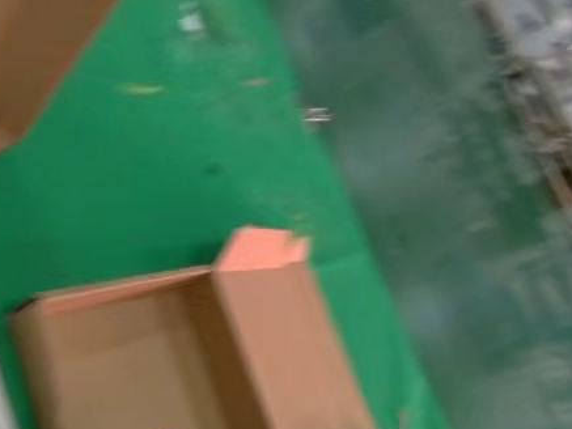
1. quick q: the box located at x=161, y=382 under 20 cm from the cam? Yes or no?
No
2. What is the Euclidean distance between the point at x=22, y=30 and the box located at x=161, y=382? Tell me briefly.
approx 29.1 cm
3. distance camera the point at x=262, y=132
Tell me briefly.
Estimated at 74.5 cm.
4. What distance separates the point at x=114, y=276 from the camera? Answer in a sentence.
I'd say 44.9 cm.
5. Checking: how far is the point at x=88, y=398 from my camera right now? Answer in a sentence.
Its depth is about 37.1 cm.
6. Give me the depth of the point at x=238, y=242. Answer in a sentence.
I'd estimate 49.9 cm.
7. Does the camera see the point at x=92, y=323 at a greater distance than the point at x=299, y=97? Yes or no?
No
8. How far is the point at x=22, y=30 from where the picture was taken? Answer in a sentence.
The camera is 33.9 cm from the point at x=22, y=30.
